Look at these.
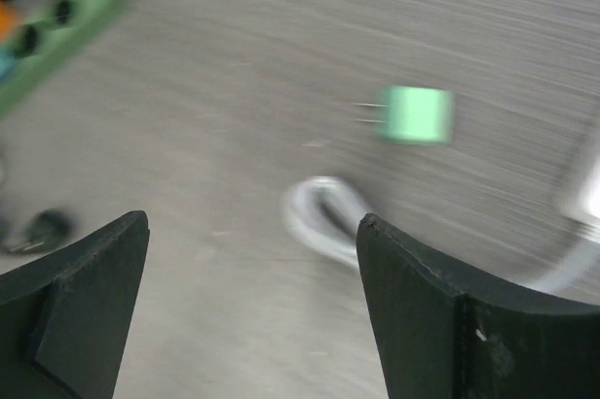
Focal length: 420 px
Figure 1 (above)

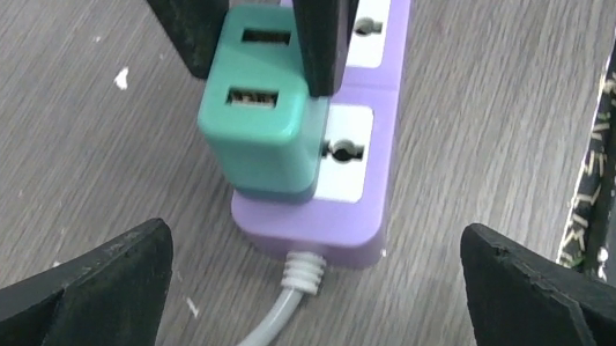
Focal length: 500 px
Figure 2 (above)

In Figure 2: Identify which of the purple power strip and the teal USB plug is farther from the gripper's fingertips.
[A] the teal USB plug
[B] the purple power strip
A
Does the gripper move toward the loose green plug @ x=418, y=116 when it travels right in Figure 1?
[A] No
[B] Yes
B
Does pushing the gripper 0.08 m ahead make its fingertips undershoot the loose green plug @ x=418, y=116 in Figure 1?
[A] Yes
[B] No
A
